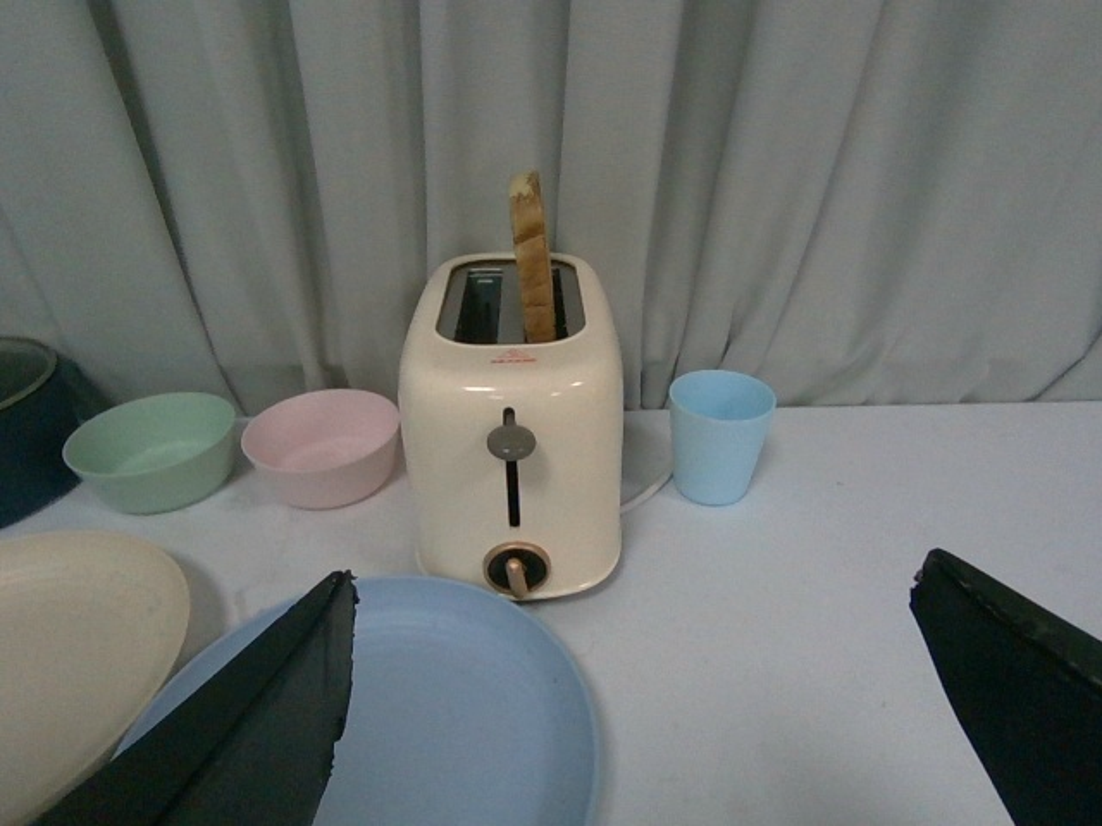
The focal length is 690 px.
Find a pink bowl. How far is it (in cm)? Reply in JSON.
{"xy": [322, 448], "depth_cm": 58.0}
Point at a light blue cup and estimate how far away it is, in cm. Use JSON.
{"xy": [713, 422], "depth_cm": 47.3}
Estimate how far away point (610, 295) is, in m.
0.551
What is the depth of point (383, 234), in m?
0.511
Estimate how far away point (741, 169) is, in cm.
49.6
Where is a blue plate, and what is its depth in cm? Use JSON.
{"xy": [472, 721], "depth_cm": 36.2}
